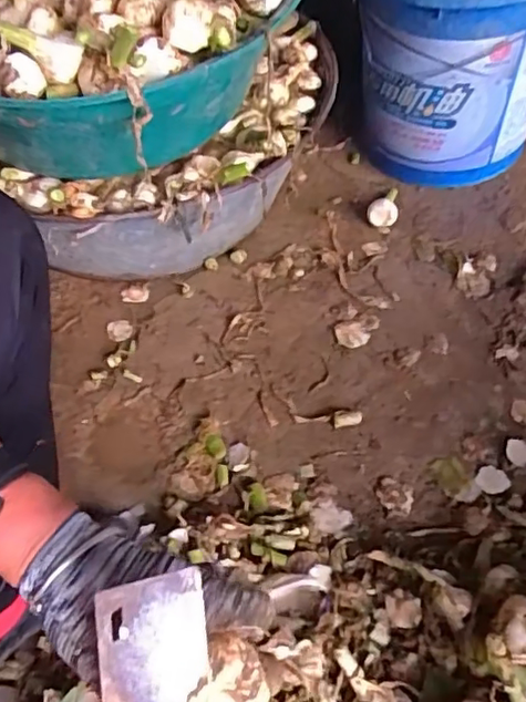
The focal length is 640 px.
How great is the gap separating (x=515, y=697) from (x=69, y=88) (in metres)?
0.701

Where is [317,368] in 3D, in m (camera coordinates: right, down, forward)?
(0.071, 0.022, 0.877)

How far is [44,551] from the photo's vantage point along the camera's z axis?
335mm

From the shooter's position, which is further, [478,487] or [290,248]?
[290,248]

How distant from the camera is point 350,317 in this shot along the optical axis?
3.066 ft

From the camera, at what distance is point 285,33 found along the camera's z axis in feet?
3.478

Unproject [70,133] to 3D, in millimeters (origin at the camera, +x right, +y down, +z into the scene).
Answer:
(-215, -243, 681)

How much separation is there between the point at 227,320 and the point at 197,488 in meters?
0.269

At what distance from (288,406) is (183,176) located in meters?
0.329

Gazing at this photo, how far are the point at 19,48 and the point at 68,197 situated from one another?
7.35 inches

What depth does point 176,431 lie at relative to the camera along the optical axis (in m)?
0.814

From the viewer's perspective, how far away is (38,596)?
33.5cm

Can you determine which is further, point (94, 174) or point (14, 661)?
point (94, 174)

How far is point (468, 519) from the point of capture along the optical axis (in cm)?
75.6

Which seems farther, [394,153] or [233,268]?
[394,153]

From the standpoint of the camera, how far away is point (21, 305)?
45.4 centimetres

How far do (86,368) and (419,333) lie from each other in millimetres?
468

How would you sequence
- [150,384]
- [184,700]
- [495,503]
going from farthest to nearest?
[150,384]
[495,503]
[184,700]

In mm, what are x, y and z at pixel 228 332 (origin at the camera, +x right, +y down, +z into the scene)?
(-52, -28, 924)

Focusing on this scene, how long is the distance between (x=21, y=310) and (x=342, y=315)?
56.7 cm

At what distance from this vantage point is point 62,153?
0.728 m

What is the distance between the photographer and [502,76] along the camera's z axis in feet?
3.115

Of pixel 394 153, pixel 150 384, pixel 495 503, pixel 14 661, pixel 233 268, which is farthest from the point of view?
pixel 394 153
